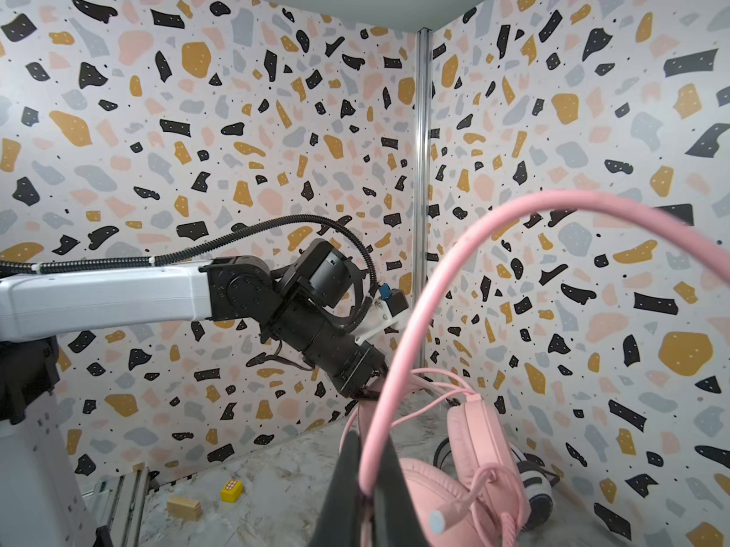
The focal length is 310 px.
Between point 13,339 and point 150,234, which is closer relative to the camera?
point 13,339

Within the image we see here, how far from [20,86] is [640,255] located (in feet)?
3.42

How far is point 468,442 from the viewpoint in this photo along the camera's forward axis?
0.869 ft

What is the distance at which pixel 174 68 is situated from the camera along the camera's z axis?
23.98 inches

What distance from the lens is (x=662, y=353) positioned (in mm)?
468

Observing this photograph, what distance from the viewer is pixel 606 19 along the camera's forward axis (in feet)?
1.61

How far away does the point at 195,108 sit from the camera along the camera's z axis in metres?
0.64

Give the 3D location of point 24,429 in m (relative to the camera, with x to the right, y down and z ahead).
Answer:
(-0.334, 0.143, 0.305)

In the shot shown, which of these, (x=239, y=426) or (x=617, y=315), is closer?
(x=617, y=315)

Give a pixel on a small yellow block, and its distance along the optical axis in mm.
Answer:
[232,490], 603 mm

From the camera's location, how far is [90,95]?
21.83 inches

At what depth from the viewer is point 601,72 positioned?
1.654 ft

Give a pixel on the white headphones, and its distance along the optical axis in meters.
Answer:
[535,488], 0.514 meters

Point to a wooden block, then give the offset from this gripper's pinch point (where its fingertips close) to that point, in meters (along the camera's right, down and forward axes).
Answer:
(184,508), offset (-0.330, 0.353, 0.472)

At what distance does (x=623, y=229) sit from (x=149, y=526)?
3.102 ft

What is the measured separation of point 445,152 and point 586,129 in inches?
13.23

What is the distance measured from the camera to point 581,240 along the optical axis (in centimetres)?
55.1

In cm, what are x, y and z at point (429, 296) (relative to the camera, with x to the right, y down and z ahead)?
(1.4, 0.5, 6.9)

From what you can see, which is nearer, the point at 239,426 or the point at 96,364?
the point at 96,364

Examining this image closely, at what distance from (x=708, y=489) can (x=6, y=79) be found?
1227 mm
